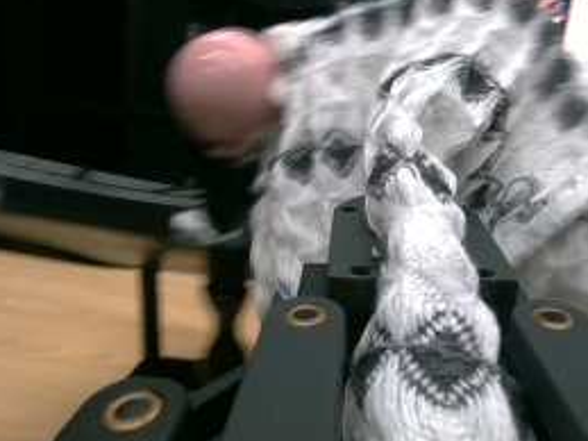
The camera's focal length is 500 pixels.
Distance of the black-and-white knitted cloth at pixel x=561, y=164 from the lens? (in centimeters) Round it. about 13 cm
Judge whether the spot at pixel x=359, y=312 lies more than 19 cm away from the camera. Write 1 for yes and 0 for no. 0
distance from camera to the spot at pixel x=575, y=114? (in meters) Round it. about 0.14 m
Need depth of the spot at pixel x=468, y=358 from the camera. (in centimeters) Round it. about 6 cm
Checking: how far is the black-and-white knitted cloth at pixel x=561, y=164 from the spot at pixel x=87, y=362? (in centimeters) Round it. about 43 cm
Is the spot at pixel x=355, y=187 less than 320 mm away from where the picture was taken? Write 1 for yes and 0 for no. 1
